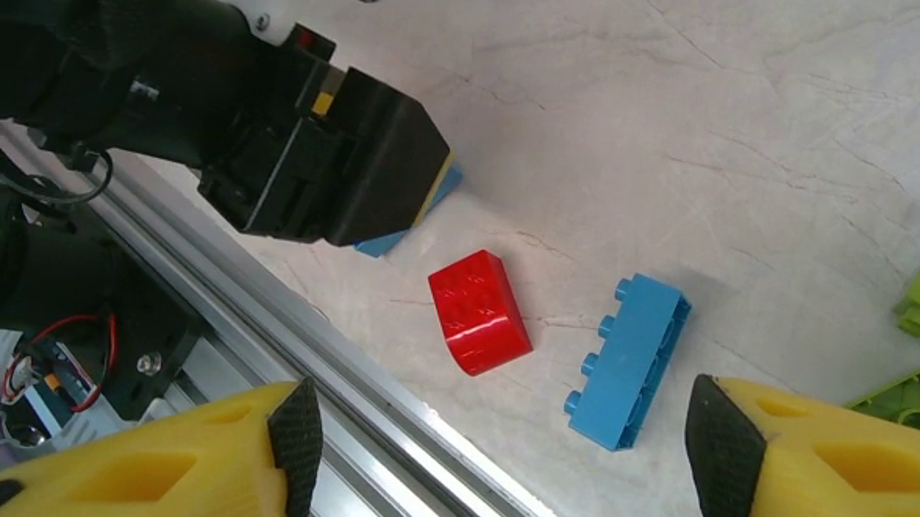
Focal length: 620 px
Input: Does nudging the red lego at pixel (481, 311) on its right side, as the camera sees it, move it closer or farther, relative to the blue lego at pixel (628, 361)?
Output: farther
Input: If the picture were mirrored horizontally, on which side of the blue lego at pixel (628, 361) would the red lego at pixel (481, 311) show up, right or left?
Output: right
